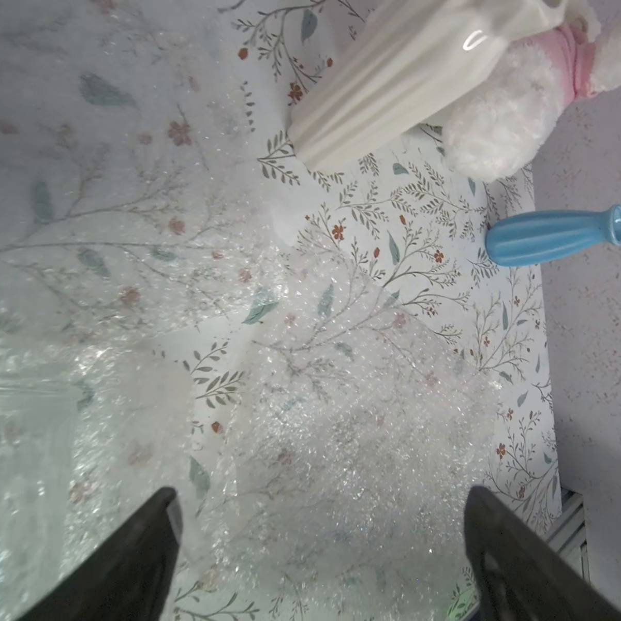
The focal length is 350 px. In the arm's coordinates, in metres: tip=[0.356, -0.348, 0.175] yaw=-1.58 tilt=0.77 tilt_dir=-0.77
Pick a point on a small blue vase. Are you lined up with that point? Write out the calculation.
Small blue vase: pixel (532, 238)
Spot straight below the gripper: (190, 401)
Gap right in the image ≈ 0.353 m
Gap up in the image ≈ 0.139 m
Image right, in the arm's axes = (cos(yaw), sin(yaw)) = (cos(-1.58), sin(-1.58)) = (-0.009, -1.000)
Image up, in the arm's axes = (-sin(yaw), cos(yaw)) = (1.000, -0.009)
Move = gap right × image right + gap up × image up = 0.353 × (-0.009, -1.000) + 0.139 × (1.000, -0.009) = (0.136, -0.354) m
New position = tip + move = (0.356, -0.348) + (0.136, -0.354) = (0.492, -0.702) m
Distance to move = √(0.136² + (-0.354)²) = 0.379 m
Lined up (within 0.02 m)? 0.379 ≥ 0.02, so no
